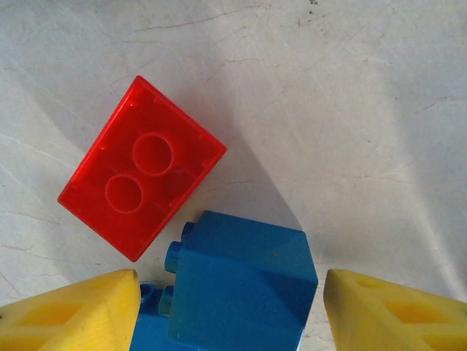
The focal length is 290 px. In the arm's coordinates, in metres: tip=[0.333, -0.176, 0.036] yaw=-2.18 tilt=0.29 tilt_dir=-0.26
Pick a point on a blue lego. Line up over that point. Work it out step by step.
Blue lego: pixel (242, 294)
Spot straight below the gripper: (231, 285)
Error right in the image ≈ 0.005 m
Error up in the image ≈ 0.006 m (measured in the arm's xy plane; from this camera angle, the point appears below the landing spot)
Image right, in the arm's axes = (cos(yaw), sin(yaw)) = (cos(-2.18), sin(-2.18)) = (-0.572, -0.820)
Image up, in the arm's axes = (-sin(yaw), cos(yaw)) = (0.820, -0.572)
Move = error right · image right + error up · image up = 0.005 · (-0.572, -0.820) + 0.006 · (0.820, -0.572) = (0.002, -0.008) m
Target = tip + move = (0.333, -0.176) + (0.002, -0.008) = (0.335, -0.184) m
Distance to move = √(0.002² + (-0.008)²) = 0.008 m
Already lined up (within 0.02 m)? 0.008 < 0.02, so yes
